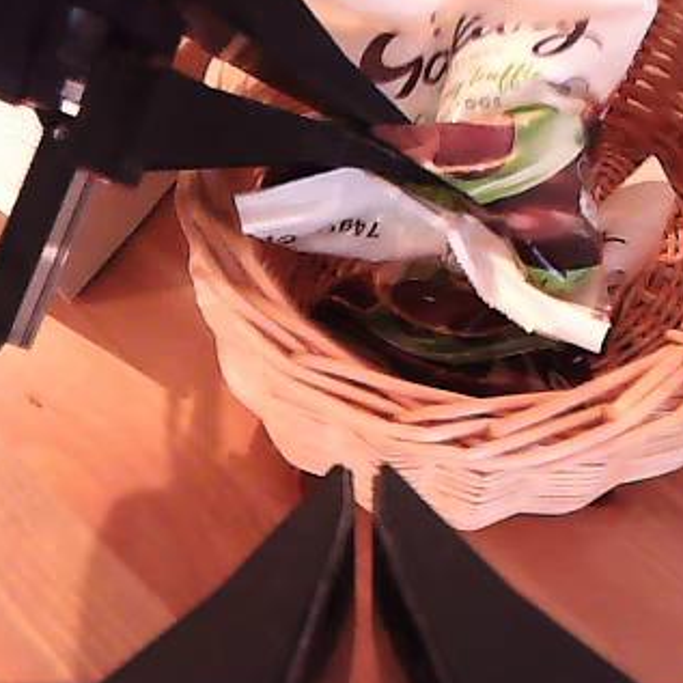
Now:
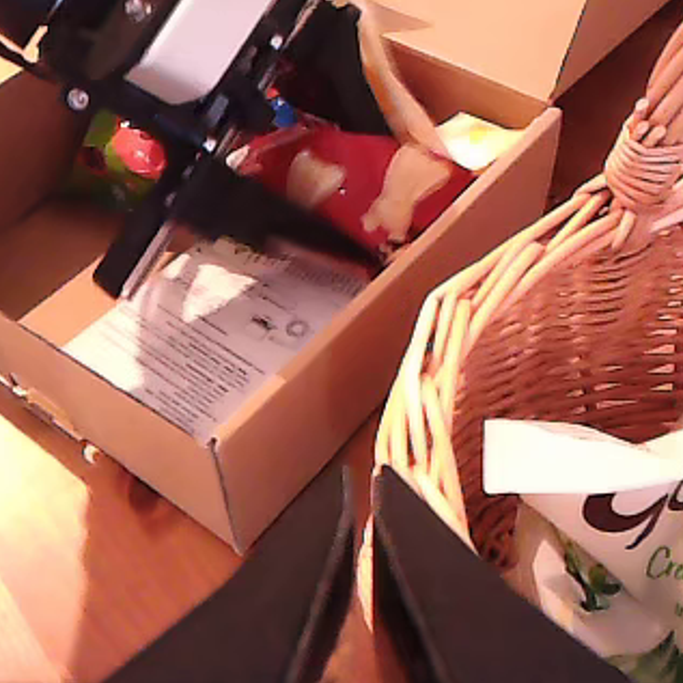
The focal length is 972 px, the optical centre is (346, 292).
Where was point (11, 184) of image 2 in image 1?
out of view
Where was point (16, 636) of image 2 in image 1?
out of view
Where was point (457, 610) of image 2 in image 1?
on the gripper
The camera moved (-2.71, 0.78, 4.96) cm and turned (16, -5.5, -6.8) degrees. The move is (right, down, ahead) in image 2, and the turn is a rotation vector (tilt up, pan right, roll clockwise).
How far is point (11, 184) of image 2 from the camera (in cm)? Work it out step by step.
In image 1: out of view, so can't triangulate
Depth ≈ 44.0 cm
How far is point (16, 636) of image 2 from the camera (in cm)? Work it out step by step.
In image 1: out of view, so can't triangulate
Depth ≈ 32.7 cm
